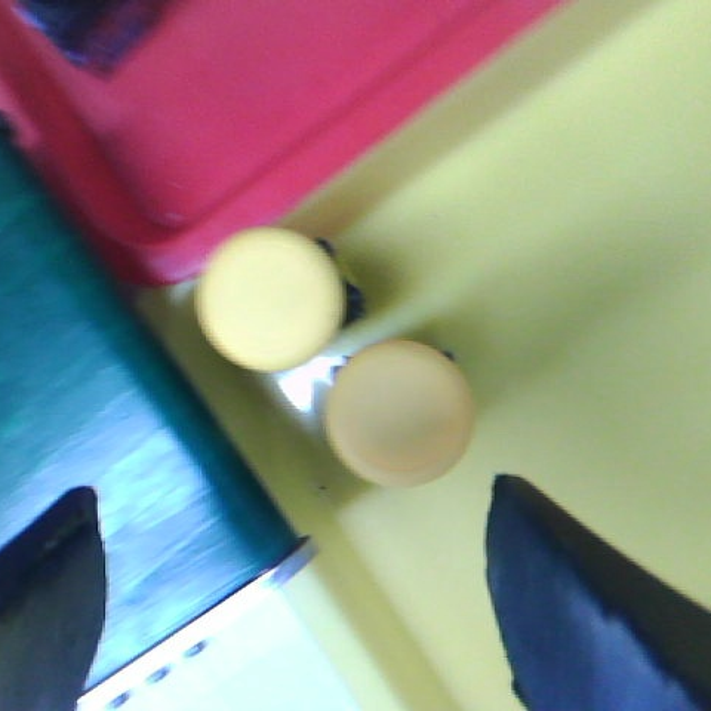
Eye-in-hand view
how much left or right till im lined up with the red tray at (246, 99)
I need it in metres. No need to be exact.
left by 0.02 m
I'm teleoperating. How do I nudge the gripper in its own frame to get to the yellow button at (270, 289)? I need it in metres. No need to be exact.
left by 0.01 m, then up by 0.01 m, then forward by 0.09 m
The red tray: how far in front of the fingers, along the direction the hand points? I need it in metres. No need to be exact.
0.19 m
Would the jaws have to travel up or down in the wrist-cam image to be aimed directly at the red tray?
up
